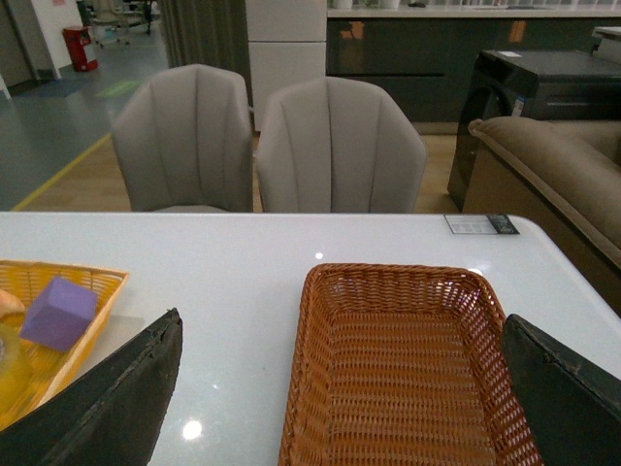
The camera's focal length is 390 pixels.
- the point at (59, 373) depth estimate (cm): 41
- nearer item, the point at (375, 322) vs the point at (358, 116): point at (375, 322)
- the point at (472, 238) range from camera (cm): 78
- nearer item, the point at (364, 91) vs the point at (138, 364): point at (138, 364)
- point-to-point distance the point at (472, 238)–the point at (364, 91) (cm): 48
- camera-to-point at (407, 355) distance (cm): 51
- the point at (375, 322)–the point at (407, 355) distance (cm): 7
